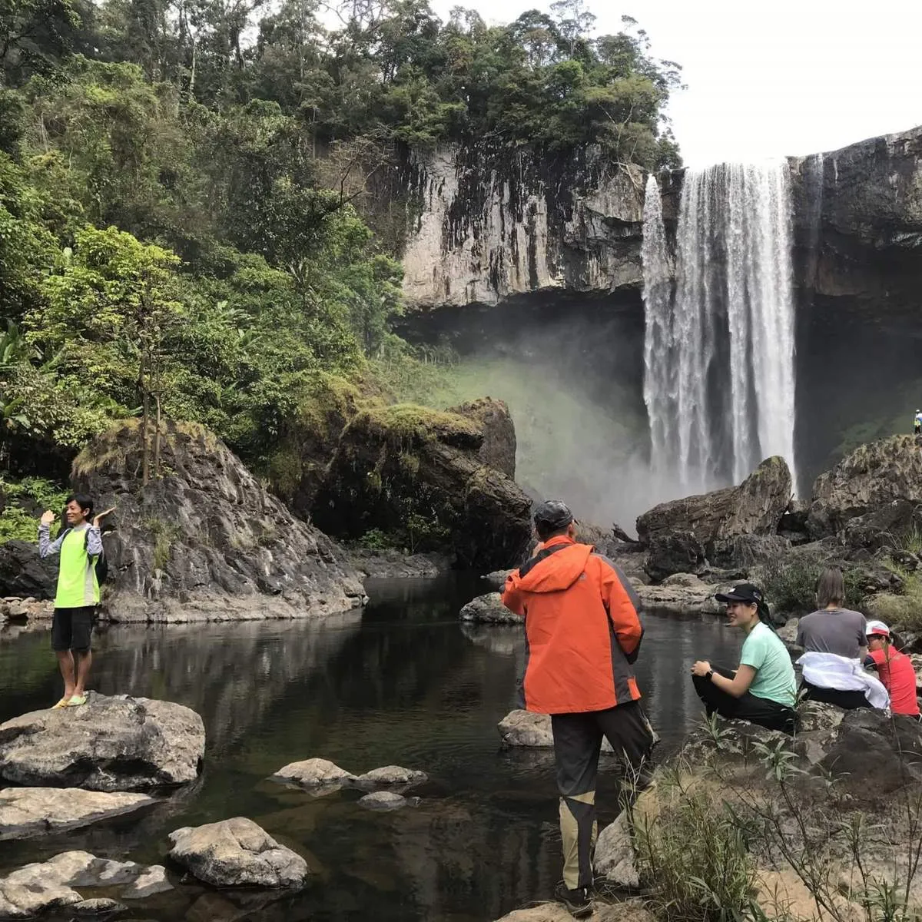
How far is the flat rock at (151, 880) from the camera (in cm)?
393.0
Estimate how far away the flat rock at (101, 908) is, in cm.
361.1
